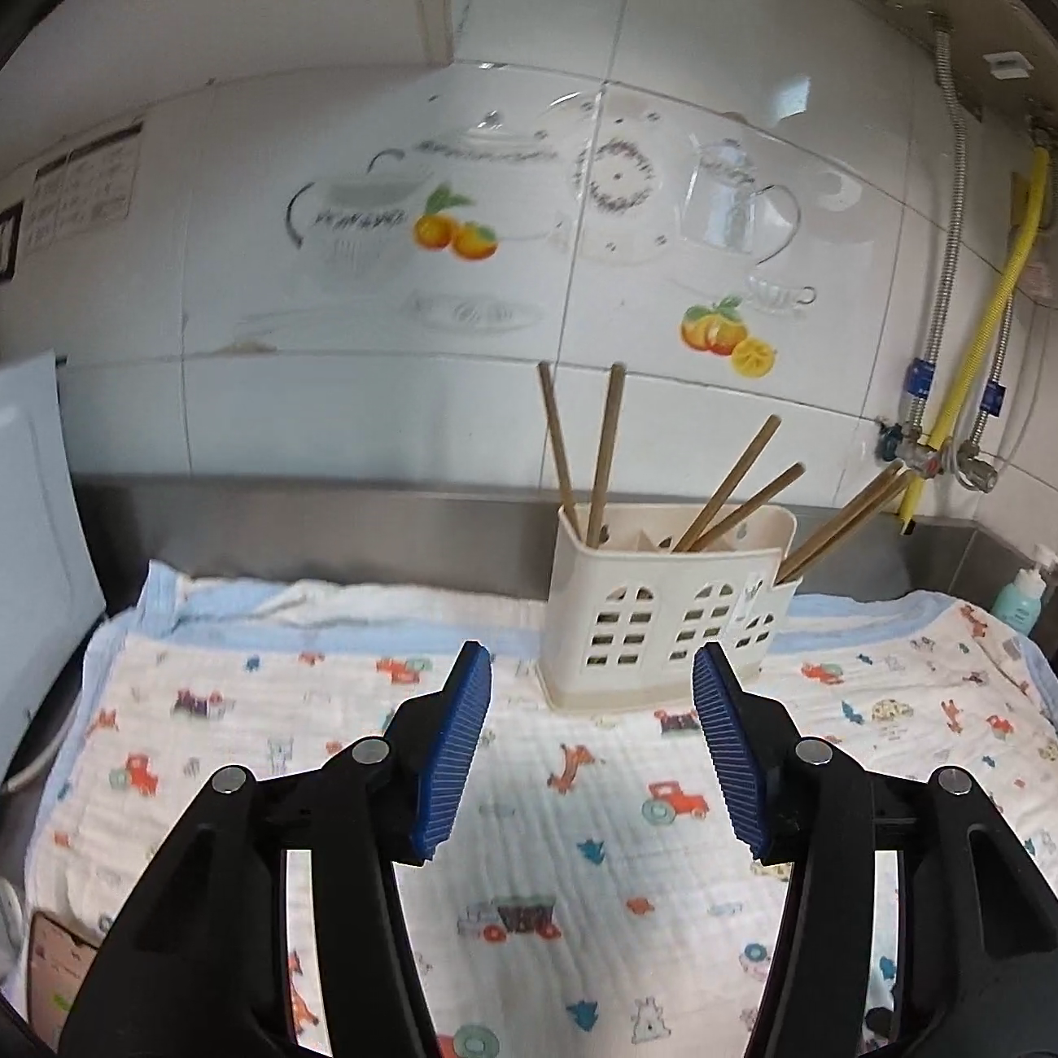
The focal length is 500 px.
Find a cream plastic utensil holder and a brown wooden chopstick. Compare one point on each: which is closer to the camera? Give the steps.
Cream plastic utensil holder: at (628, 611), depth ≈ 32.0 cm
Brown wooden chopstick: at (750, 453), depth ≈ 28.2 cm
Comparison: 28.2 < 32.0
Closer to the camera: brown wooden chopstick
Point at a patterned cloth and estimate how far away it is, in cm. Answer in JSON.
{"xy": [592, 909], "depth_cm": 21.7}
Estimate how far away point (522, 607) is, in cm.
44.0
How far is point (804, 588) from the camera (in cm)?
53.8
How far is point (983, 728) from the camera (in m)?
0.37
